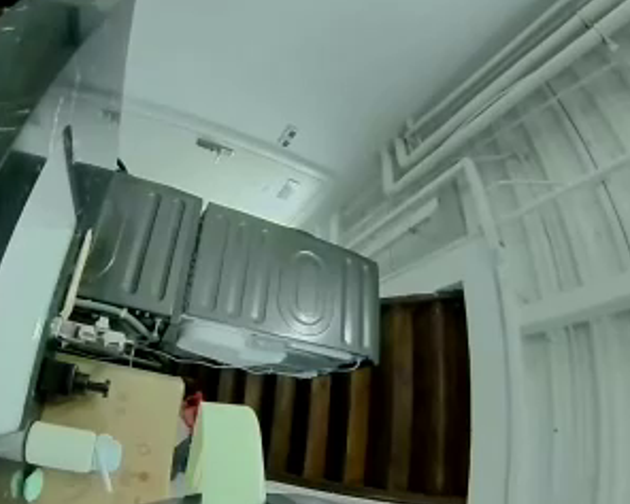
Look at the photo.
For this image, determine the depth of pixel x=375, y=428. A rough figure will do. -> 2.0 m.
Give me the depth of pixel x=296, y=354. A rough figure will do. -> 1.3 m.
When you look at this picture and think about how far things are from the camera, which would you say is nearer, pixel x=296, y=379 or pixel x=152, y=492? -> Pixel x=152, y=492.
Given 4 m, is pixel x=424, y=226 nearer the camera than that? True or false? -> True.
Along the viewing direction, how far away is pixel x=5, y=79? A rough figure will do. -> 0.3 m.
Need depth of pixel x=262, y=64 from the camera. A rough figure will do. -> 2.4 m.
